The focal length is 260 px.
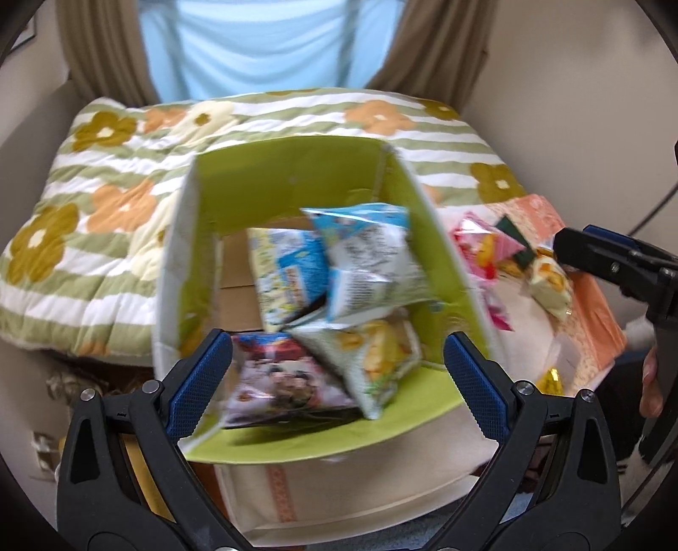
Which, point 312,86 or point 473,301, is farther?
point 312,86

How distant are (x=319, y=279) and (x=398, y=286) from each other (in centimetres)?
7.1

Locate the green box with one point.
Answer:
[292, 174]

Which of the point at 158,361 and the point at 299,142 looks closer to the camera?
the point at 158,361

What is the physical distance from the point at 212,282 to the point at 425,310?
209mm

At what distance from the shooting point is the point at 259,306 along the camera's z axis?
0.837 ft

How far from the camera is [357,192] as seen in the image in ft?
1.002

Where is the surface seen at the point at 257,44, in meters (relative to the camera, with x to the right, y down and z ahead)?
(-0.326, -0.870, 0.737)

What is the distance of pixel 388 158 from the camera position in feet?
0.890

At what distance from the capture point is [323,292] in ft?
0.729

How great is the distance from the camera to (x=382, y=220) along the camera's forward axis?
0.211 metres

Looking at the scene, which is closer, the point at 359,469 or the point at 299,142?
the point at 359,469

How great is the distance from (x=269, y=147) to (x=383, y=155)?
124 mm

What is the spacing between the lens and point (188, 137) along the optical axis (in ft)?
2.142

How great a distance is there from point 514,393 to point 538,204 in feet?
1.704

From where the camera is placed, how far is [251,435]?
0.480 ft

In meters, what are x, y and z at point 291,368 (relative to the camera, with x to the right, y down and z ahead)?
(-0.032, 0.072, 0.164)

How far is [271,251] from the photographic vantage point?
232 mm
